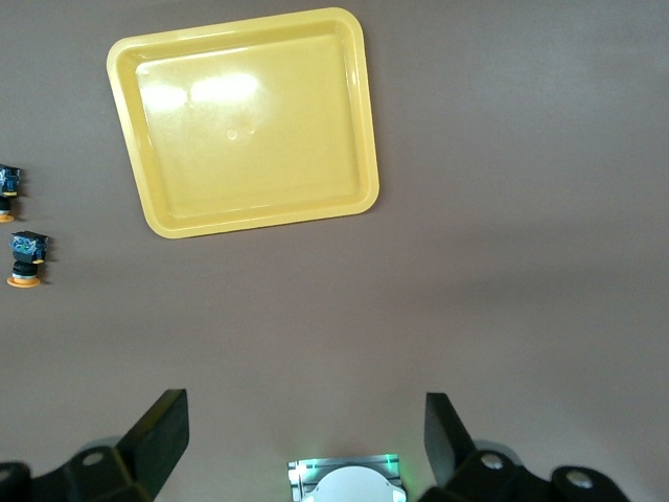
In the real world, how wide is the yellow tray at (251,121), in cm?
around 33.6cm

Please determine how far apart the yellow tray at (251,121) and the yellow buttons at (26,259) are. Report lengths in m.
around 0.382m

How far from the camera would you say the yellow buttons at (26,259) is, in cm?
around 57.9cm

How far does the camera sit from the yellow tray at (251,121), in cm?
around 56.3cm

